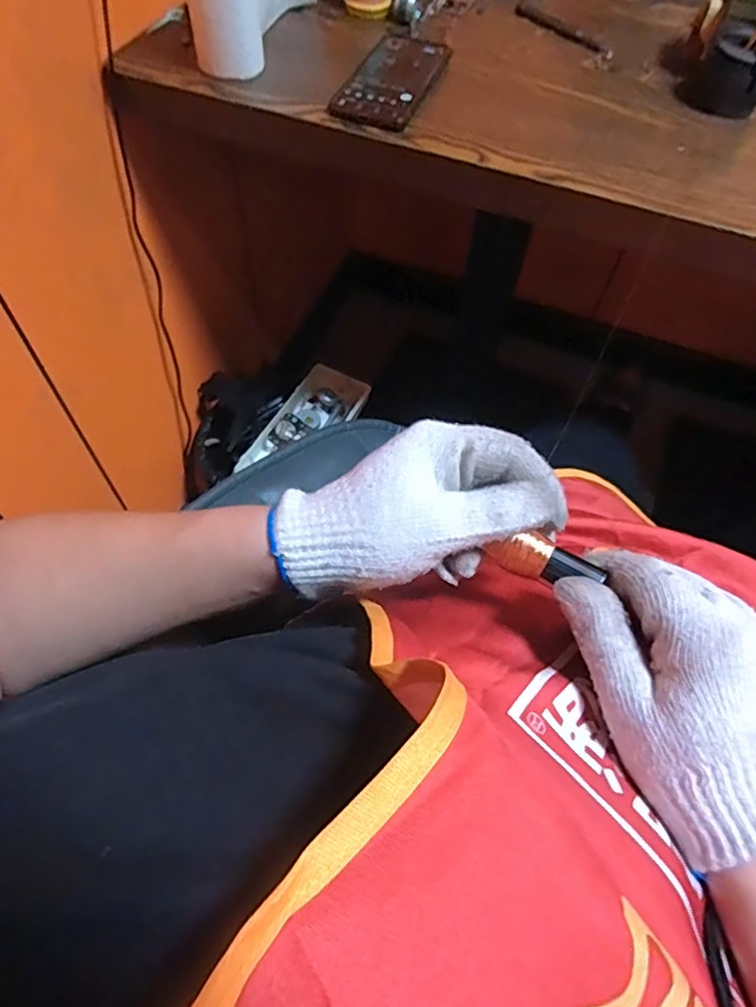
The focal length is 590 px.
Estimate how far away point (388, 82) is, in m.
0.561
